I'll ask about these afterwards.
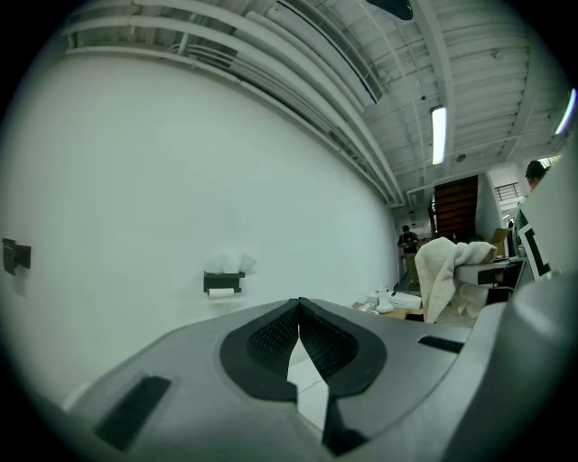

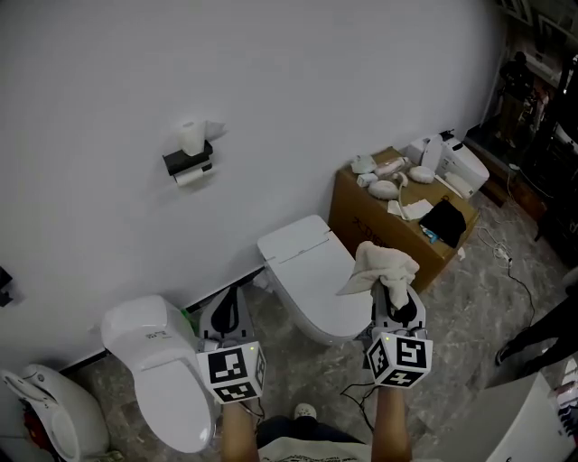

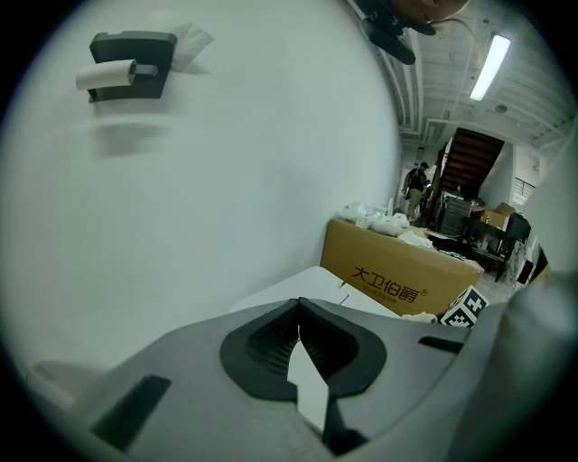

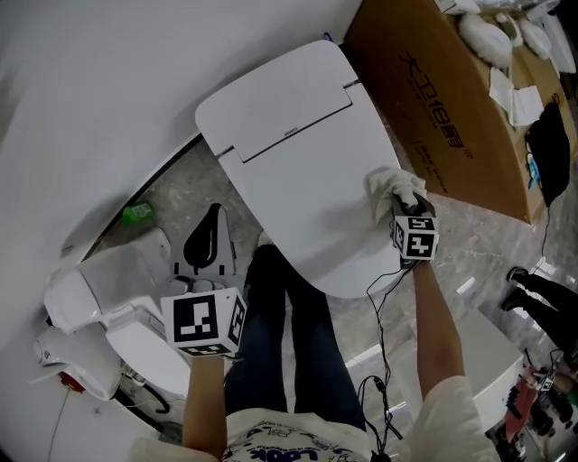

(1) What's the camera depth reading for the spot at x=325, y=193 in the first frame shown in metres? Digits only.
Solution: 1.29
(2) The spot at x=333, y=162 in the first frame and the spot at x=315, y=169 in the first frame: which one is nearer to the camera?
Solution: spot at x=315, y=169 in the first frame
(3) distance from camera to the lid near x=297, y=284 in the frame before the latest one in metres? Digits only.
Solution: 0.45
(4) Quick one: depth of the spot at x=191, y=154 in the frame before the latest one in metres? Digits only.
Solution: 0.24
